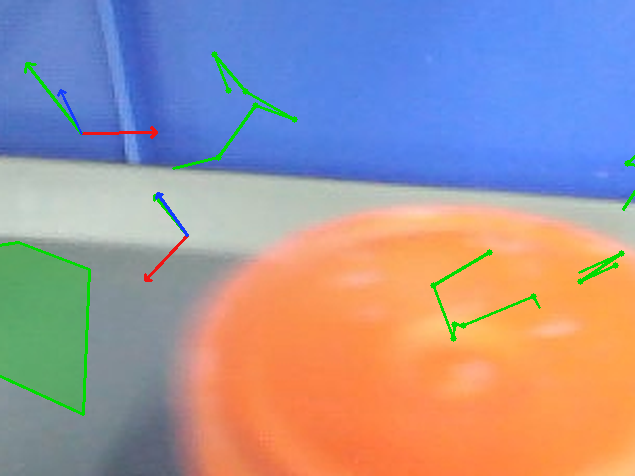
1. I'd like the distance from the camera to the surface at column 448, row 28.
The depth is 8.8 in.
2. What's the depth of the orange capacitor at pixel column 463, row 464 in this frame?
Roughly 2.9 in.
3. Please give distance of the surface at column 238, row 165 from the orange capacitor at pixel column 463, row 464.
Approximately 7.1 in.
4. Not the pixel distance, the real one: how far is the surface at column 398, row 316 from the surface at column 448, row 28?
Estimated: 5.9 in.
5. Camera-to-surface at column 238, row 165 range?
About 9.8 in.
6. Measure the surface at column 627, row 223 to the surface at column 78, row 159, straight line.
About 5.1 in.
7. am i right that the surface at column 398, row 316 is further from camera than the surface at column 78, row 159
No
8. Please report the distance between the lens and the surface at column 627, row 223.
Somewhere near 9.0 in.
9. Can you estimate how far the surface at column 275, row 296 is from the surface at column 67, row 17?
Roughly 6.5 in.
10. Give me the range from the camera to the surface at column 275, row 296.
Roughly 3.5 in.
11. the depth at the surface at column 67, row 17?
It's 9.2 in away.
